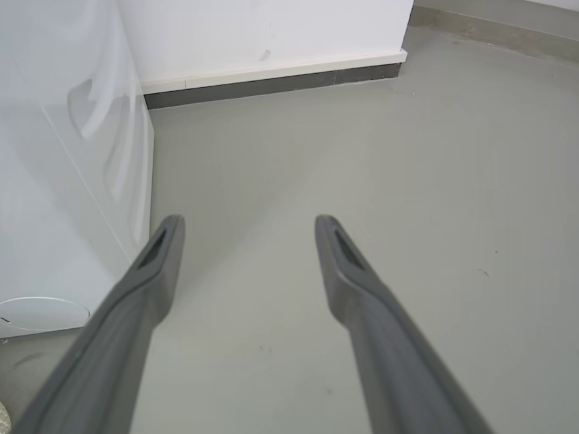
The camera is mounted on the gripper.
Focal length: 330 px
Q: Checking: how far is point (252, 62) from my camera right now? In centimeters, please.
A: 80.0 cm
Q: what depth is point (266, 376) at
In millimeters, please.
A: 448 mm
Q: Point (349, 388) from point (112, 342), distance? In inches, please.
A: 17.5 in
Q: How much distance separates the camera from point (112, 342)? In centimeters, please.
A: 6.6 cm
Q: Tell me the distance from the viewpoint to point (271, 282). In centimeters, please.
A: 53.5 cm
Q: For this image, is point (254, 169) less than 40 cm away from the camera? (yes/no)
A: no
